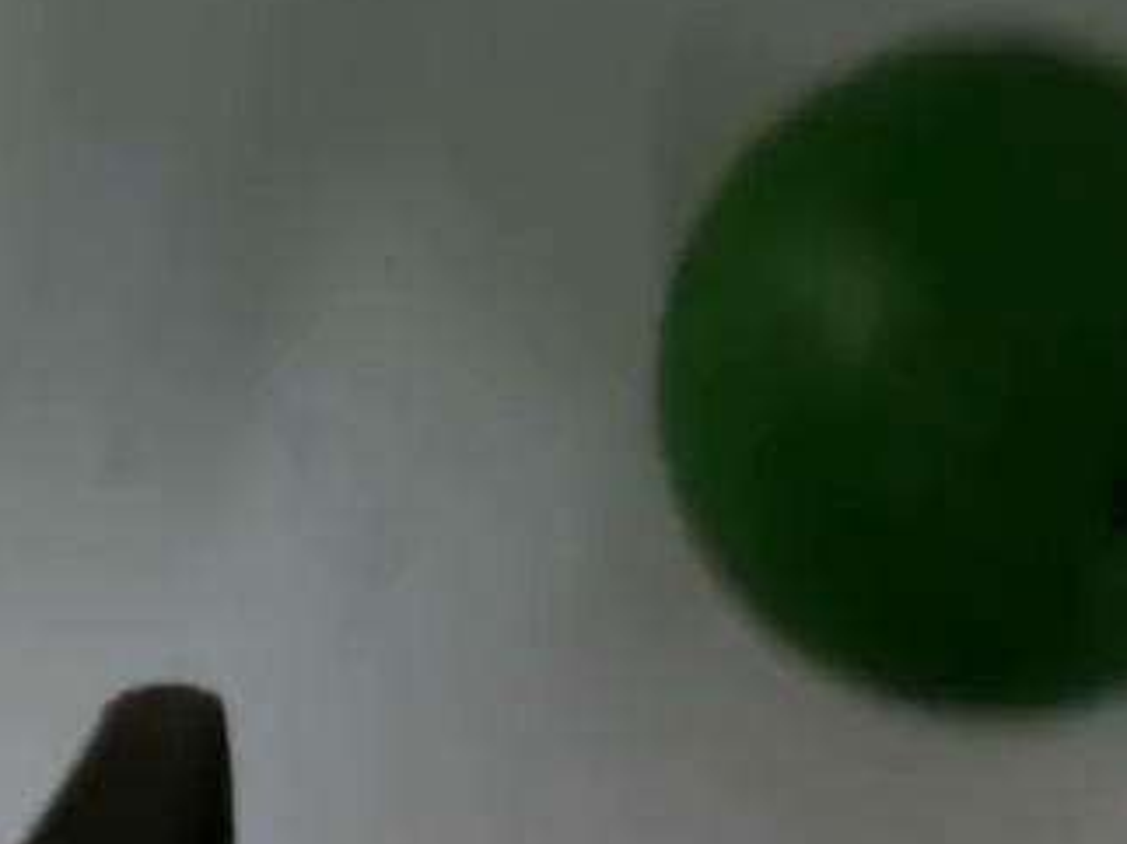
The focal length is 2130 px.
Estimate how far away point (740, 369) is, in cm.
14.0
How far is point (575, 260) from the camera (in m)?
0.17
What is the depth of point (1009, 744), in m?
0.17
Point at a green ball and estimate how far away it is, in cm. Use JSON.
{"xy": [1002, 369], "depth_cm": 13.2}
